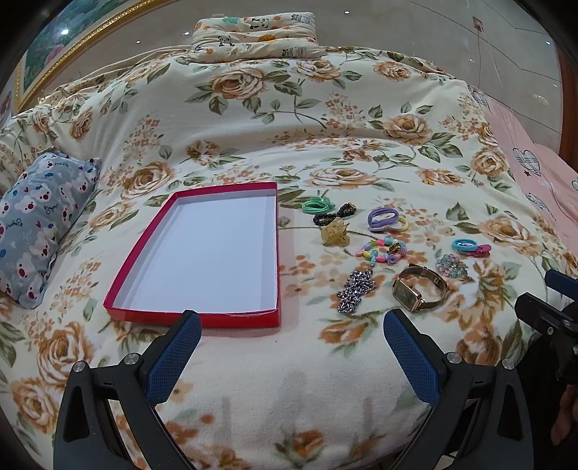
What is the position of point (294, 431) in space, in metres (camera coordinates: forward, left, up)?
(0.123, -0.001, -0.136)

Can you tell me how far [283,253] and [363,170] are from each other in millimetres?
329

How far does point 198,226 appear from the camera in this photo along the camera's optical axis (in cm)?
34.9

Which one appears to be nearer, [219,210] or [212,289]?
[212,289]

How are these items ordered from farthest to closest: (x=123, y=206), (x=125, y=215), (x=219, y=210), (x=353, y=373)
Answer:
(x=123, y=206), (x=125, y=215), (x=219, y=210), (x=353, y=373)

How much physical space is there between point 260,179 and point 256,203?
0.116 meters

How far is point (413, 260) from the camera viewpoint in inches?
9.85

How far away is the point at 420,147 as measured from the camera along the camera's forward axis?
2.009 ft

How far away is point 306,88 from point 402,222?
0.532 metres

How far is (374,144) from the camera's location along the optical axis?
0.616 metres

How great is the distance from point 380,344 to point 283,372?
0.279 feet

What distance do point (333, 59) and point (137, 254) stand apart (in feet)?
2.631

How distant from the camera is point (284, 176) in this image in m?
0.485

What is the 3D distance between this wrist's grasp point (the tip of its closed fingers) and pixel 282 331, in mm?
78

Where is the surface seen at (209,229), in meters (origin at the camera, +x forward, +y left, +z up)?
(0.342, 0.134, 0.030)

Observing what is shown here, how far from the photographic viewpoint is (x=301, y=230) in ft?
1.080

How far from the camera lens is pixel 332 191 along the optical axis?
420mm

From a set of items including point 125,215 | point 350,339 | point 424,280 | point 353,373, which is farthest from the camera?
point 125,215

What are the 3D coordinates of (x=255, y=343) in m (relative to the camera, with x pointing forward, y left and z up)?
(0.186, 0.033, -0.086)

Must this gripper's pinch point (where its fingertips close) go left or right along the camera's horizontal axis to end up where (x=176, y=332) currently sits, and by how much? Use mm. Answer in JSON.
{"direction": "left", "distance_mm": 52}

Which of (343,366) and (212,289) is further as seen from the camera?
(212,289)

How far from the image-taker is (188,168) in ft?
1.835

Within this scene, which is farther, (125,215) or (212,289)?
(125,215)

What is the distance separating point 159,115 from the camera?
49.4 centimetres

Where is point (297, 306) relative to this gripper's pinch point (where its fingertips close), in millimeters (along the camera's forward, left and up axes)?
(90, -5, -25)

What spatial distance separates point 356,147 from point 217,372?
653 millimetres

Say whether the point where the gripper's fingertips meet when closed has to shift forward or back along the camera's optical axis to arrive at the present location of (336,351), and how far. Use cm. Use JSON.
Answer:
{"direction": "forward", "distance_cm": 3.6}
